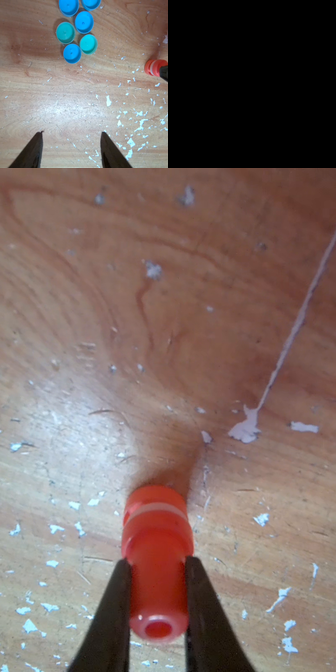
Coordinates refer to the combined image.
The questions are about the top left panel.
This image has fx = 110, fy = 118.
I'm wondering whether the spare caps at (82,22) is less wide than 4cm. Yep
What distance is the spare caps at (82,22) from the camera at? Approximately 15.2cm
